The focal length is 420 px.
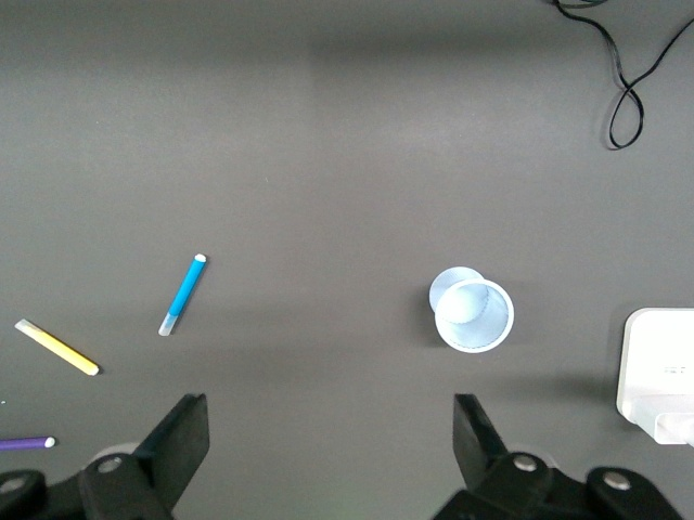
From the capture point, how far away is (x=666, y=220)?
554mm

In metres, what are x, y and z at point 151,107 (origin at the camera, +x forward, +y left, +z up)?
(0.555, 0.265, 0.205)

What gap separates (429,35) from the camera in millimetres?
526

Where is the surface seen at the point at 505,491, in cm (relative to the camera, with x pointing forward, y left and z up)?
(9.5, -3.6, -5.2)

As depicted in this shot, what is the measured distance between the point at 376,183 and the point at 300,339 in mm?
245

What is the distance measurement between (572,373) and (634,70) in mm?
409

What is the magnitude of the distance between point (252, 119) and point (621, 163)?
0.49 m

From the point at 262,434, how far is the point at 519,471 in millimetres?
600

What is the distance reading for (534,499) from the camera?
0.09 meters

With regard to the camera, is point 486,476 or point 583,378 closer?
point 486,476

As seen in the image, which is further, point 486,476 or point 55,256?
point 55,256

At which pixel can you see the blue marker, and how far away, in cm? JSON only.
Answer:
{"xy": [183, 293], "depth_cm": 59.2}

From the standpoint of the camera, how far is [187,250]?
0.59m

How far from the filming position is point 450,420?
61.8cm

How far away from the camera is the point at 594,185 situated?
1.804 ft

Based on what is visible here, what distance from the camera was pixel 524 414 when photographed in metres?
0.61

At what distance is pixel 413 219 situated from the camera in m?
0.57

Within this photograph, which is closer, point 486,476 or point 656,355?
point 486,476
